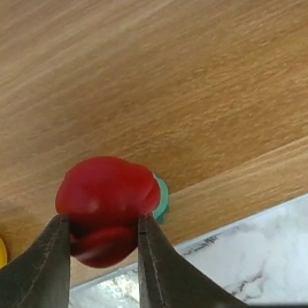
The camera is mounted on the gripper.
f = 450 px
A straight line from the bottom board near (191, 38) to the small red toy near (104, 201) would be 3.4 in long.
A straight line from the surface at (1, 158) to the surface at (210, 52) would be 4.3 in long.
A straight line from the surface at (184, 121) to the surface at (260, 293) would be 3.0 in long.
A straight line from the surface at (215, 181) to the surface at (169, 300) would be 4.1 in long.
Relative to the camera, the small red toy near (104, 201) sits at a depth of 5.6 in.
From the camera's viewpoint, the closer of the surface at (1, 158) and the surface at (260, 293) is the surface at (260, 293).
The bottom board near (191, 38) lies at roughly 7.5 in from the camera.
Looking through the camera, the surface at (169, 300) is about 3.1 in away.
